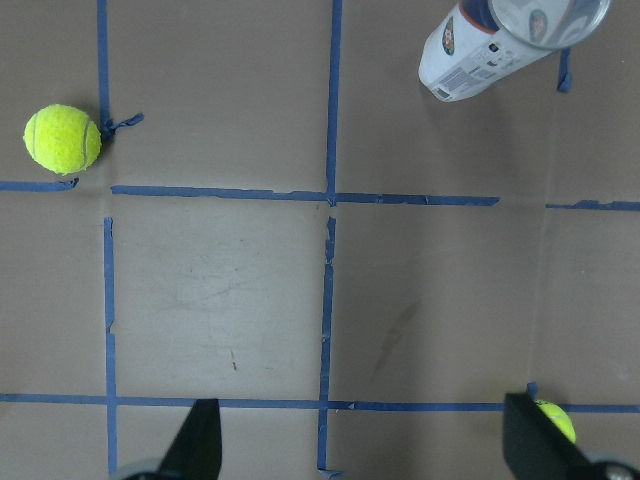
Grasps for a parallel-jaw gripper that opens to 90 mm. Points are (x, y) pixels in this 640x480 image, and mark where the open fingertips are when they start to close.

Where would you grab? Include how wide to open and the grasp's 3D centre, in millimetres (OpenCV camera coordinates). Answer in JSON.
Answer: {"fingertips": [[64, 184], [71, 95]], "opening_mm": 87, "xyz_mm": [-253, -97, 455]}

